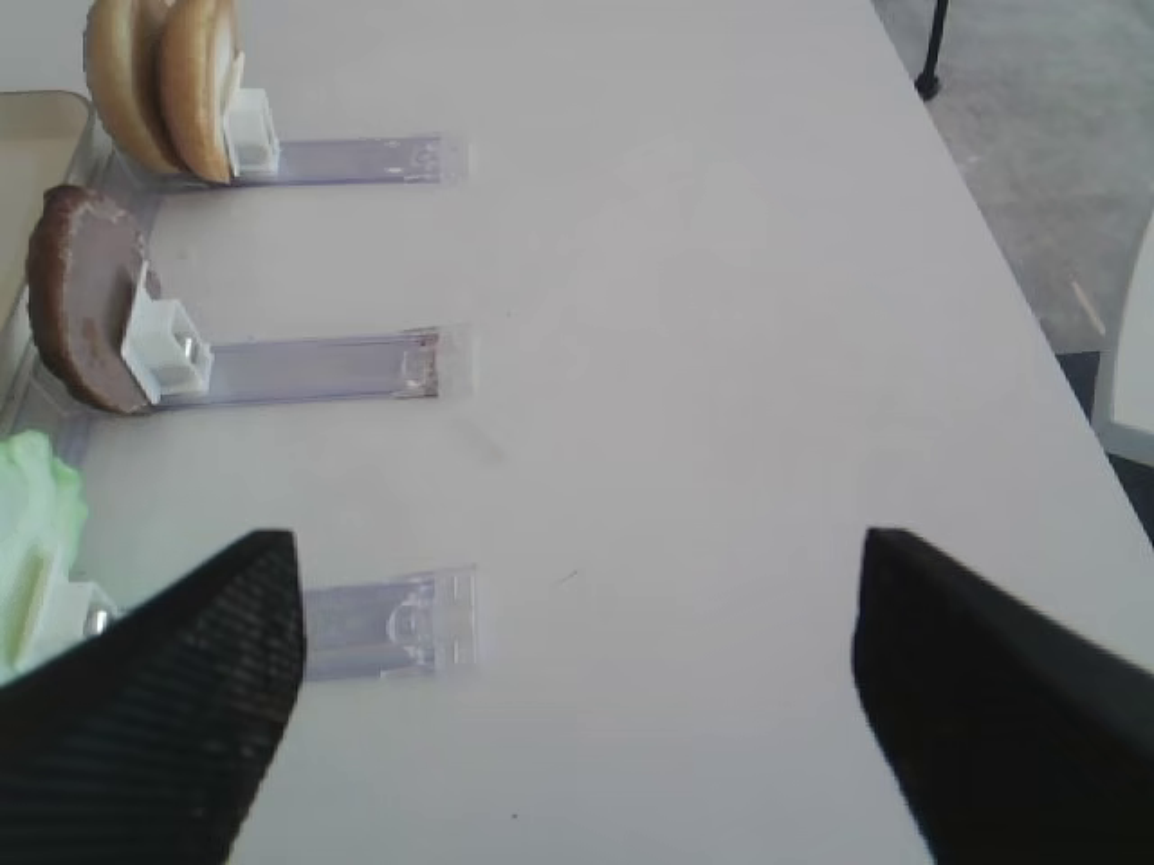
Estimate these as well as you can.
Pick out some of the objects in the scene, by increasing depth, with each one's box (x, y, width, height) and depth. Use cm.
- toy burger bun: [27, 186, 123, 228]; 33.1 cm
- clear plastic rail: [303, 566, 175, 115]; 33.2 cm
- toy burger bun: [85, 0, 99, 173]; 40.0 cm
- toy burger bun: [159, 0, 81, 184]; 40.6 cm
- beige tray: [0, 92, 101, 337]; 49.7 cm

